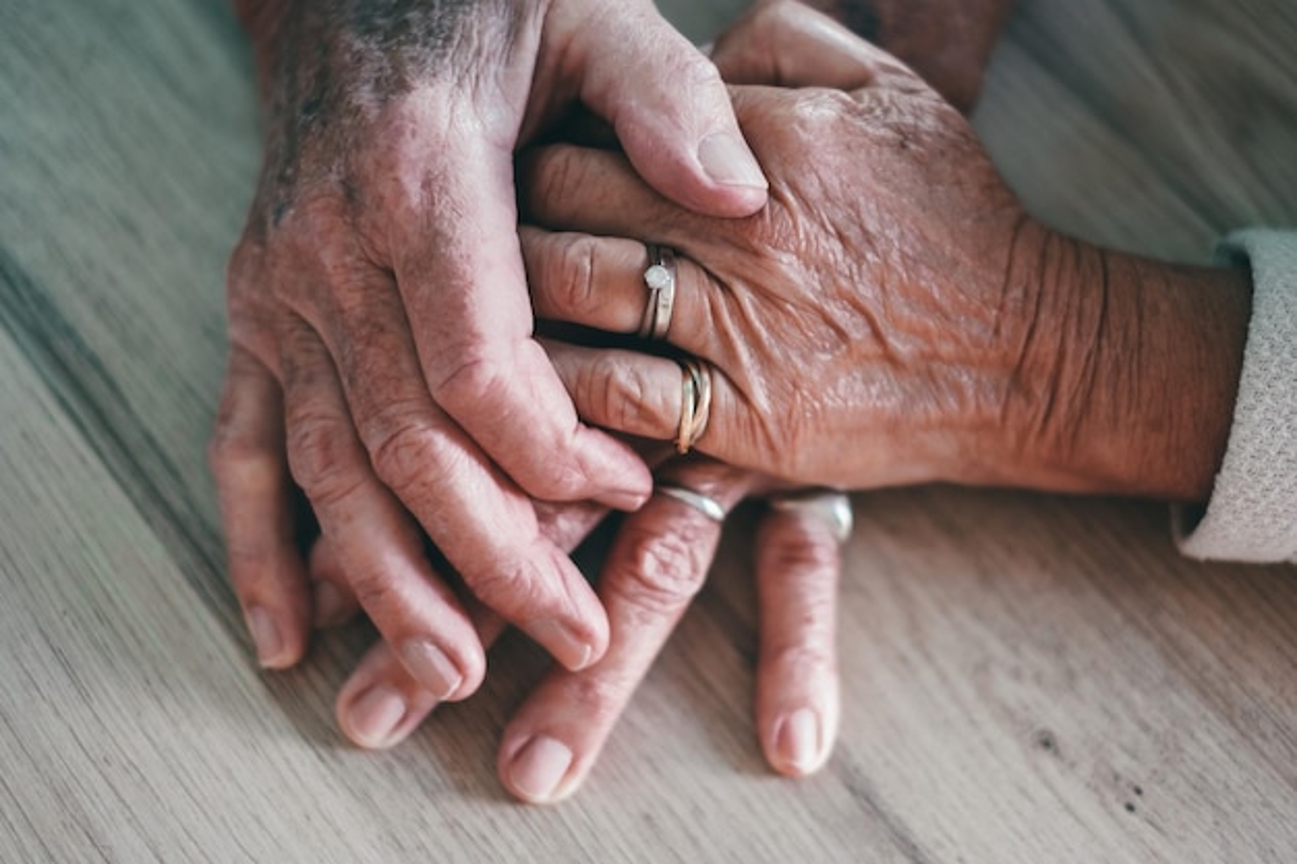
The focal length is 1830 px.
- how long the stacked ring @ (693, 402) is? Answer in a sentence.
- The maximum extent of the stacked ring @ (693, 402) is roughly 20 millimetres.
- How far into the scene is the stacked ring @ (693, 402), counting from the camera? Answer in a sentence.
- The distance from the camera to the stacked ring @ (693, 402) is 396 millimetres.
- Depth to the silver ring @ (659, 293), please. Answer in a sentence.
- The camera sees the silver ring @ (659, 293) at a depth of 392 millimetres.
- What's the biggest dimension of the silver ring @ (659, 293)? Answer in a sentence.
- The real-world length of the silver ring @ (659, 293) comes to approximately 20 millimetres.
